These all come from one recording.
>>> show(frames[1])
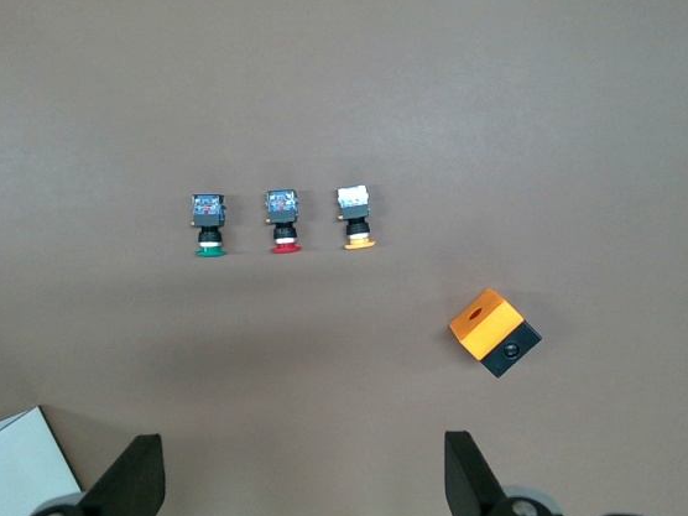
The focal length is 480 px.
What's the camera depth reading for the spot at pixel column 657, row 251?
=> 0.610 meters
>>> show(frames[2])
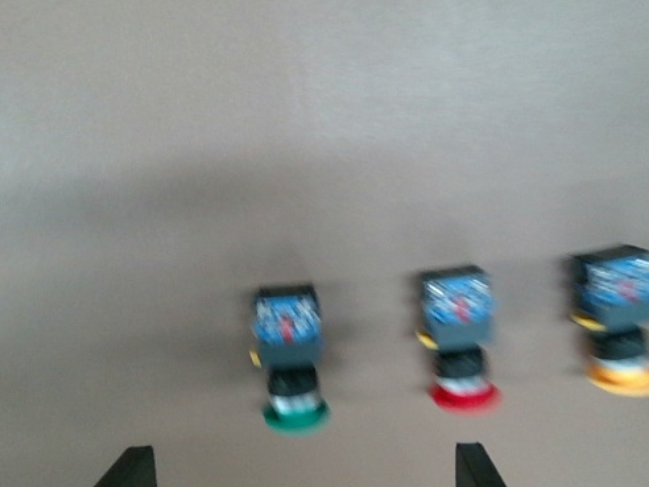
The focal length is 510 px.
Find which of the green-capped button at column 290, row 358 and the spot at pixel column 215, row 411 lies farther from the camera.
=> the spot at pixel column 215, row 411
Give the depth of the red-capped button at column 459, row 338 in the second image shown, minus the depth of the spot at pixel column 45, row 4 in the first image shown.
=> -0.323 meters
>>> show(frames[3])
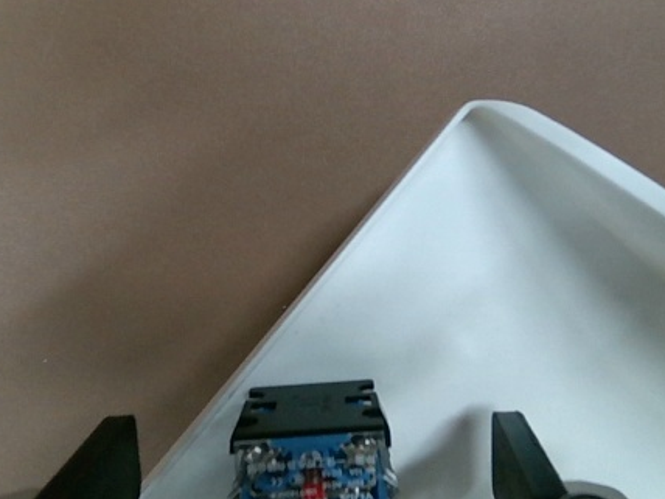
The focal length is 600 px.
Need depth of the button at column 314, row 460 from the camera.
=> 0.135 meters
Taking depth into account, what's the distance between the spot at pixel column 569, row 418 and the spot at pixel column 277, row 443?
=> 0.091 meters
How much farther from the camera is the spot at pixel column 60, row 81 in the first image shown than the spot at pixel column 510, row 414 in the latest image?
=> 0.457 meters
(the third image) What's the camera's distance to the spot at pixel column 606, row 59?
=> 0.222 meters
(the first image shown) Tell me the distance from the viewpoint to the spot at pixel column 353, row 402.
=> 0.654 meters
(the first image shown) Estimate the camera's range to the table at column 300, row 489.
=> 0.675 meters
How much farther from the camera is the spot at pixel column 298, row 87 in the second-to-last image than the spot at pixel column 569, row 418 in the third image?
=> 0.093 meters
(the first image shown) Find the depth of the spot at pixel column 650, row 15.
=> 0.571 meters
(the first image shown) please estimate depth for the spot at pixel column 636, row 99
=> 0.585 meters
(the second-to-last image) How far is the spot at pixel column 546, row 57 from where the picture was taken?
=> 0.262 meters
